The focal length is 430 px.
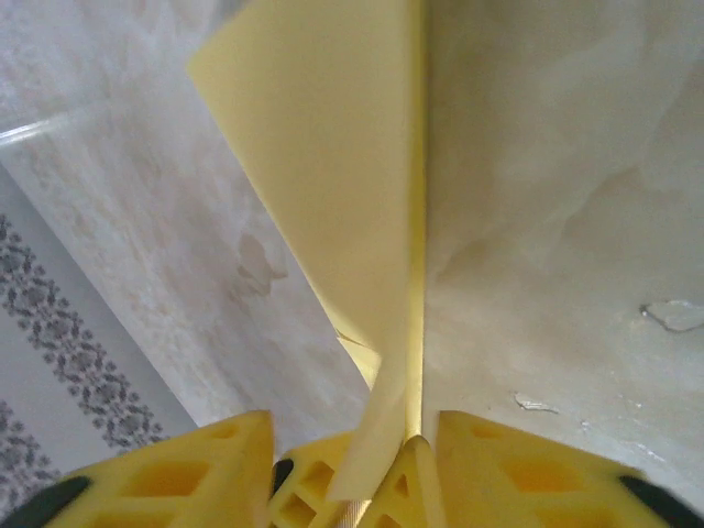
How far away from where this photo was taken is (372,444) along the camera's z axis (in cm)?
13.3

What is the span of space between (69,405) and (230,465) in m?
0.70

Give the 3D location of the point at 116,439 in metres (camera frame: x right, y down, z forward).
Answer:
(-0.350, 0.253, 0.636)

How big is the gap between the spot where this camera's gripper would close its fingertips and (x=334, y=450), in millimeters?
57

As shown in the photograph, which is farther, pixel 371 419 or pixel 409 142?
pixel 371 419

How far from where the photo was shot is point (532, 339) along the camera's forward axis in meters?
0.11

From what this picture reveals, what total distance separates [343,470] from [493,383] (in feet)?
0.17

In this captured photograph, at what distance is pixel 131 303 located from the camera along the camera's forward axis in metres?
0.48

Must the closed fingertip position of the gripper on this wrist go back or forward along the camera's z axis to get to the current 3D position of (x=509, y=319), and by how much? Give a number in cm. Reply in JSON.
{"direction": "forward", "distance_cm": 1.8}

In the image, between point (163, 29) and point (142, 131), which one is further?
point (142, 131)

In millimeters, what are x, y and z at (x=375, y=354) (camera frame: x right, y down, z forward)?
(9, 32, 161)

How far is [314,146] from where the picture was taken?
0.12 meters

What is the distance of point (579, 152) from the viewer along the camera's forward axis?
78mm

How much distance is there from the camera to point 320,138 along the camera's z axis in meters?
0.12

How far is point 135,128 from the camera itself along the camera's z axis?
214 mm

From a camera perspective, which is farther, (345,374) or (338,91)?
(345,374)

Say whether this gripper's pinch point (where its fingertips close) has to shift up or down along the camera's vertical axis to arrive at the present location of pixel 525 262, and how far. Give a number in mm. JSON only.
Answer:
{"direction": "up", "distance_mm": 37}

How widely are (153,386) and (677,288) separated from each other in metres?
0.73

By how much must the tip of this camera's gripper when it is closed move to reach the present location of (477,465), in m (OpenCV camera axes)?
(0.019, -0.005, -0.027)

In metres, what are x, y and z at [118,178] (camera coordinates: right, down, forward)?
(-0.151, -0.058, 0.277)

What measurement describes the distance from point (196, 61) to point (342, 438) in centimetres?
13.8

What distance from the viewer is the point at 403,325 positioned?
134 millimetres

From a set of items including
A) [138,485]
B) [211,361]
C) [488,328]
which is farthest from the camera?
[211,361]

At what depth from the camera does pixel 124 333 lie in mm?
680

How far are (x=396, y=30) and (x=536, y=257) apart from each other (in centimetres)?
5.7

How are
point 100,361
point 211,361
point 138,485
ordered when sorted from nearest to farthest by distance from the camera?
point 138,485, point 211,361, point 100,361

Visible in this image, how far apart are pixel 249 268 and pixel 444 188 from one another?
0.424 feet
